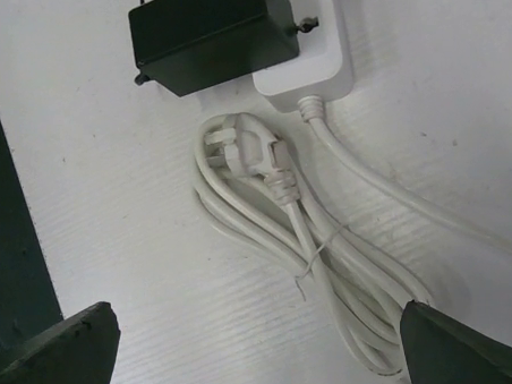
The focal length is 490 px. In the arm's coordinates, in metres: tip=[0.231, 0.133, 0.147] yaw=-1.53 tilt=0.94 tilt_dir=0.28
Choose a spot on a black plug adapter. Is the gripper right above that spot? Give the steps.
Black plug adapter: at (215, 31)
Spot straight below the gripper: (334, 292)
Gap right in the picture ≈ -0.037 m
Gap up in the picture ≈ 0.116 m
Picture right, in the arm's axes = (cos(yaw), sin(yaw)) = (cos(-1.53), sin(-1.53)) = (0.041, -0.999)
Picture up, in the arm's axes = (-sin(yaw), cos(yaw)) = (0.999, 0.041)
Move = gap right × picture right + gap up × picture up = -0.037 × (0.041, -0.999) + 0.116 × (0.999, 0.041) = (0.114, 0.042) m
Target = tip + move = (0.231, 0.133) + (0.114, 0.042) = (0.345, 0.175) m
Length of the move = √(0.114² + 0.042²) = 0.121 m
Lined up (within 0.02 m)? 0.121 ≥ 0.02, so no
